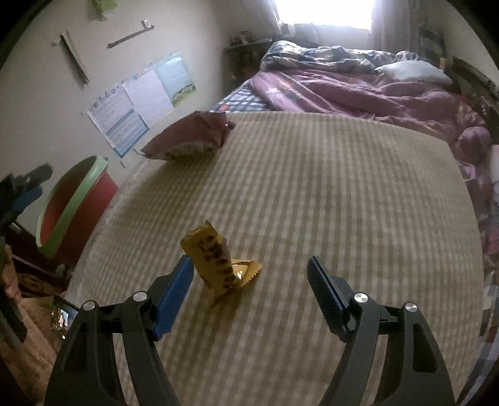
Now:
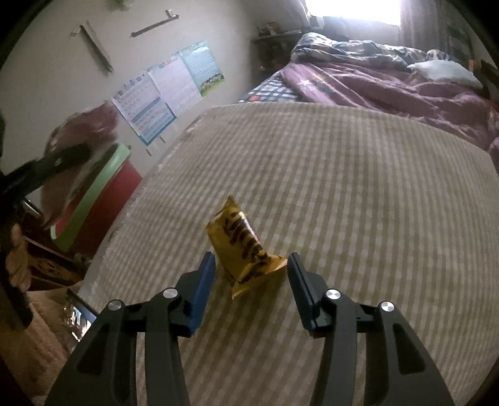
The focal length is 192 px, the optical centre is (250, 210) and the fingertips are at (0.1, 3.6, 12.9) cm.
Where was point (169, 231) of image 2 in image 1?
[144, 232]
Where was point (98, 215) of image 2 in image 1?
[81, 221]
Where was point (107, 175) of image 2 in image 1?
[87, 184]
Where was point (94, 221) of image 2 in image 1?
[77, 227]
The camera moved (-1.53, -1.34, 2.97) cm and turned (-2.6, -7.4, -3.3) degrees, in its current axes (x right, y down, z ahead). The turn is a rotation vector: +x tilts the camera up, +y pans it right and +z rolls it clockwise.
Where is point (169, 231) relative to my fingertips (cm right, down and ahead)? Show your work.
Same point in image 1: (144, 232)
Lens distortion: noticeable, but triangulation still works here
Corrected for the turn = (144, 232) rotated by (2.6, 7.4, 3.3) degrees = (174, 217)
Disparity in y = 217 − 231 = -14 px
Pixels from centre = 217 − 210 = 7 px
Depth = (focal length × move down − pixels from centre × move ahead) ÷ disparity = (192 × (-1.34) − 7 × 2.97) ÷ (-14) = (-257.28 − 20.79) ÷ (-14) = -278.07 ÷ (-14) = 19.9 cm
Right of the camera ≈ -9.0 cm
Down from the camera ≈ 2.3 cm
From the fingertips = (right, down, depth) − fingertips = (-9.0, 2.3, 19.9) − (0.1, 3.6, 12.9) = (-9.1, -1.3, 7.0) cm
Between the fingers? no
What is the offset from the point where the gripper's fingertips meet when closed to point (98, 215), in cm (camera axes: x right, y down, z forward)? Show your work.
Same point in image 1: (81, 221)
Lens distortion: too large to triangulate
Estimated depth ≈ 22.2 cm
Right of the camera ≈ -22.9 cm
Down from the camera ≈ 0.7 cm
From the fingertips = (right, down, depth) − fingertips = (-22.9, 0.7, 22.2) − (0.1, 3.6, 12.9) = (-23.0, -2.9, 9.3) cm
Between the fingers? no
